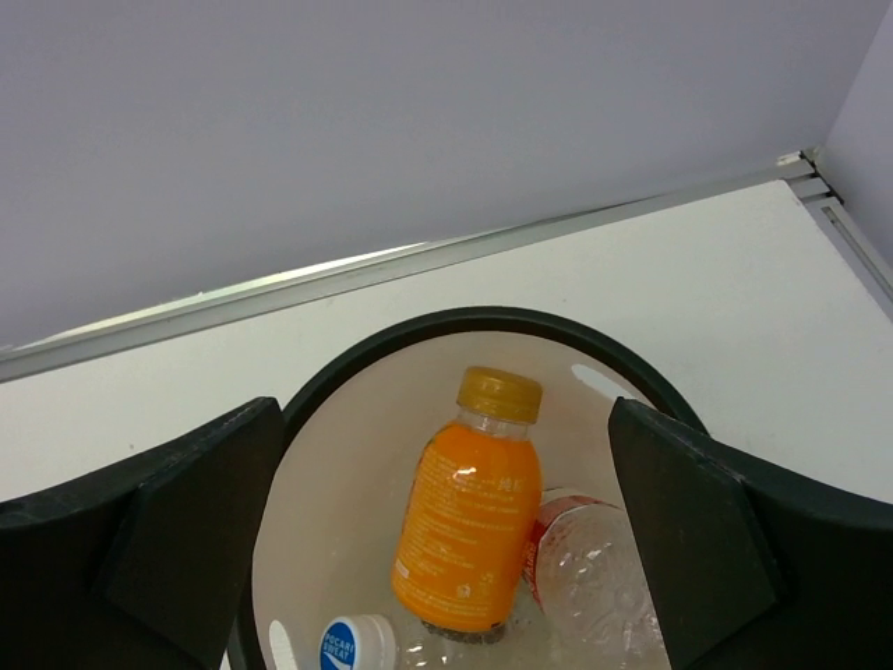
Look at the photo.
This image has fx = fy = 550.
Which object has the larger distance to the gripper's fingertips, the white cap @ 346,645 or the red-labelled bottle @ 593,566?
Answer: white cap
Which sideways direction, as seen in the image, moves the gripper away from the bin @ 419,327?
Answer: right
which way does the bin @ 419,327 move in the image to get to the red-labelled bottle @ 593,566, up or down?
Answer: down
Is the gripper's fingertip position past the bin @ 419,327 after moving 0.2 meters forward? Write 1 for yes and 0 for no.
Answer: 1
